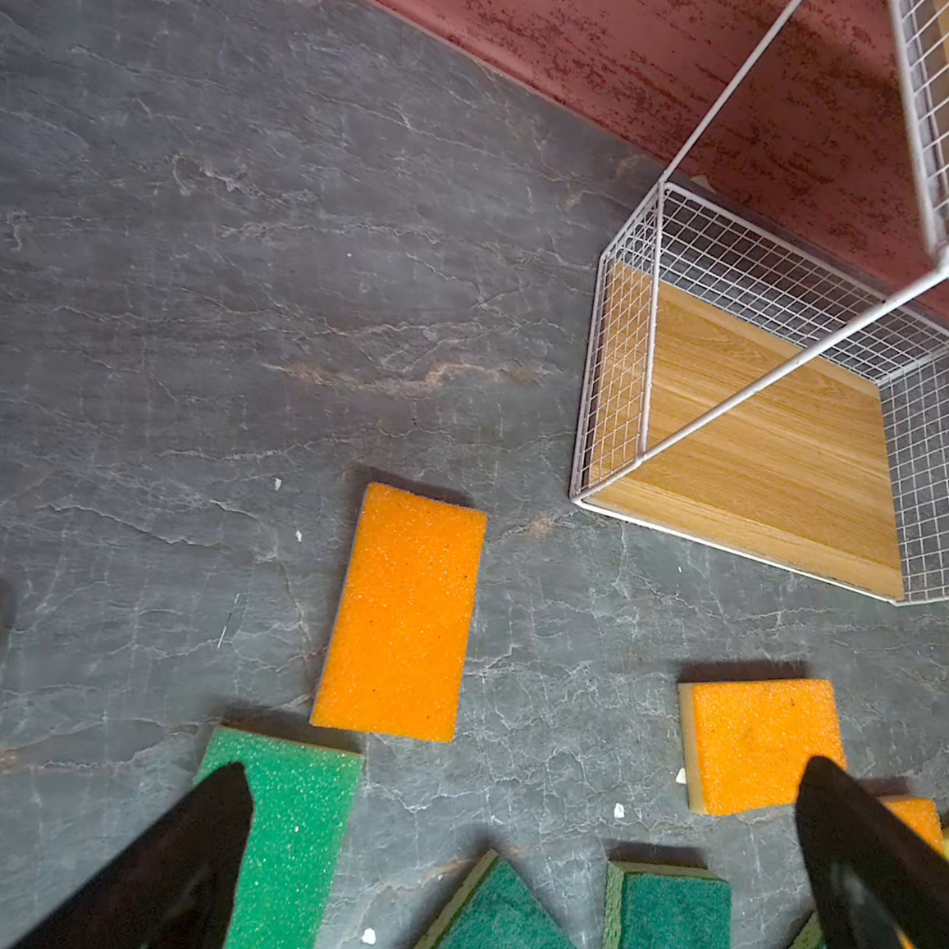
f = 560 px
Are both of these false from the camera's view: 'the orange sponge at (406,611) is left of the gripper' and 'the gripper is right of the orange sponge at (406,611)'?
no
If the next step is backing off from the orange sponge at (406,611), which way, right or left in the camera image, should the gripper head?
right
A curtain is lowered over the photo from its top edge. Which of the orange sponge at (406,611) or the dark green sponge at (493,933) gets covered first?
the orange sponge
